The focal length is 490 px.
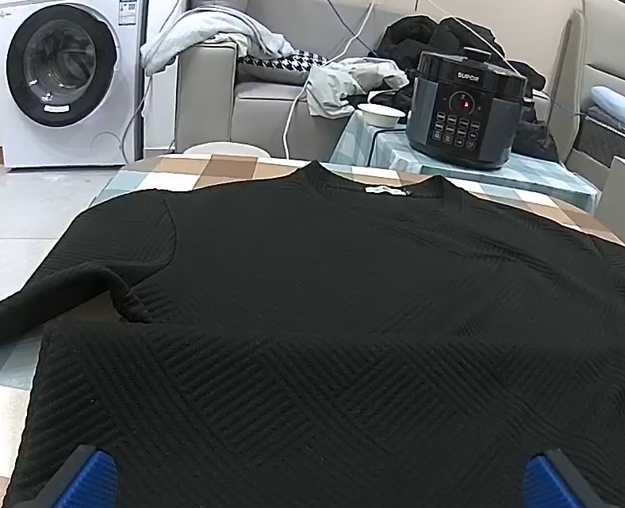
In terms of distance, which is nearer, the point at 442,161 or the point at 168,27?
the point at 442,161

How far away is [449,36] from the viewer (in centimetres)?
228.1

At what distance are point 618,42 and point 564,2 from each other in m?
0.486

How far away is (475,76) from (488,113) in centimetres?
10.6

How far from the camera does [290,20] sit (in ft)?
8.402

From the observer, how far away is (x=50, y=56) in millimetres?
1951

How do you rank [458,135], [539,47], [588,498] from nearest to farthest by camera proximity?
[588,498] → [458,135] → [539,47]

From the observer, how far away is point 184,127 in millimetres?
1942

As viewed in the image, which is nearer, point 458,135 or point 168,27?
point 458,135

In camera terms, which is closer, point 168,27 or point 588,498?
point 588,498

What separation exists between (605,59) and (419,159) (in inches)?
96.75

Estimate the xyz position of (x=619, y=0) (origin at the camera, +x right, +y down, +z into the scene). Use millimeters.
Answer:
(2059, -1821, 2528)

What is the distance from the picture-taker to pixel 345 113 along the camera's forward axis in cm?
186.1

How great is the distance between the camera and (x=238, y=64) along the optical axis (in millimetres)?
2095

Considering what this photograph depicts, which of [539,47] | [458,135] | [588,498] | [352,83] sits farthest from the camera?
[539,47]

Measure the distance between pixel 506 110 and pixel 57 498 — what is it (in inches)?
52.41

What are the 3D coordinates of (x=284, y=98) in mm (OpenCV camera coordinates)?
(-116, -648, 1960)

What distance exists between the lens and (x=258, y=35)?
81.86 inches

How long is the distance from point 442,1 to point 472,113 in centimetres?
182.0

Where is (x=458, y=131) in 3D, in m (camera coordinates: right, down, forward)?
(0.391, -0.341, 1.261)

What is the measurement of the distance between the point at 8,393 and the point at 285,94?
6.255 ft

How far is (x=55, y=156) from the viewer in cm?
215.3

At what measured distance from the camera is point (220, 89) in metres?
1.927
